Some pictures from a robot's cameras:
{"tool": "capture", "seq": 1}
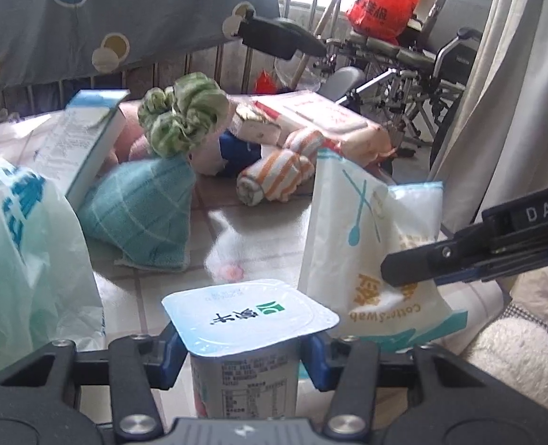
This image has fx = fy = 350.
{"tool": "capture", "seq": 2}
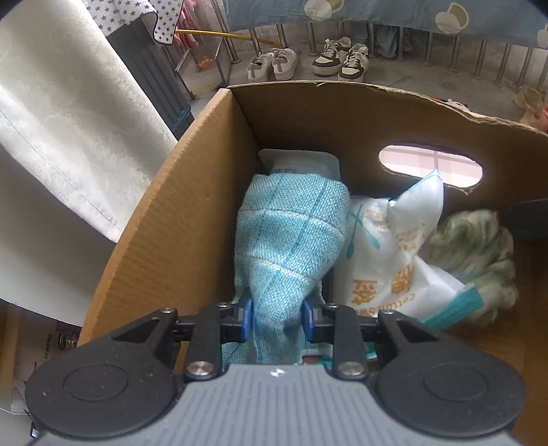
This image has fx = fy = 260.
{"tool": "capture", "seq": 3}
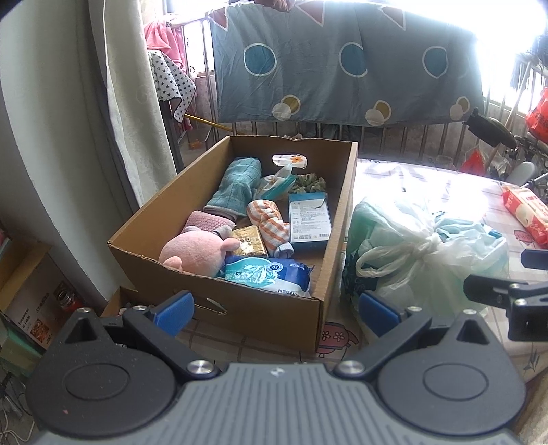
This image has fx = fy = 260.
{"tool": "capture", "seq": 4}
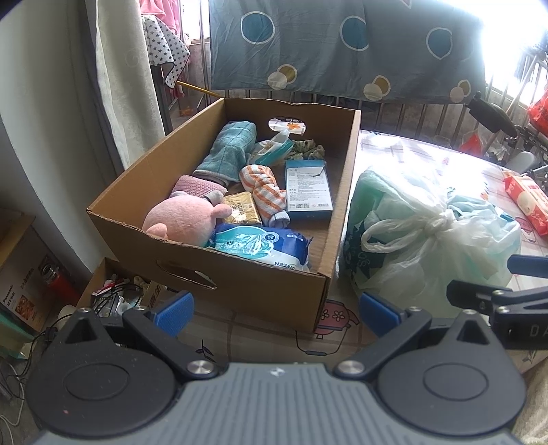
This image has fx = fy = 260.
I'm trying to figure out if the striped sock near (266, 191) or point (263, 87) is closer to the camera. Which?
striped sock near (266, 191)
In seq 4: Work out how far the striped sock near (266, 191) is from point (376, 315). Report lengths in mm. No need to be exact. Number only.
279
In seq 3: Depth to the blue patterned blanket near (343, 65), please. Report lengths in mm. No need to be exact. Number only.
1233
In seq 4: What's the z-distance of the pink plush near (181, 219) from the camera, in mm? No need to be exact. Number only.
264
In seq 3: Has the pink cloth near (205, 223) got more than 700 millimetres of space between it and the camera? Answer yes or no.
no
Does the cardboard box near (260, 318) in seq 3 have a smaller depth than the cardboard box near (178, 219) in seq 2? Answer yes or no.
no
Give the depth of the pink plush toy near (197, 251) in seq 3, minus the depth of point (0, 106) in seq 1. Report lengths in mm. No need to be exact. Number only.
-866
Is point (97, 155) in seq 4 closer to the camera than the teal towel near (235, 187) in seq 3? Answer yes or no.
no
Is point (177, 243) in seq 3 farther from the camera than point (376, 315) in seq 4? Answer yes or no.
yes
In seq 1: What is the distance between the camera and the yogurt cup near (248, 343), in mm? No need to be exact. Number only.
106
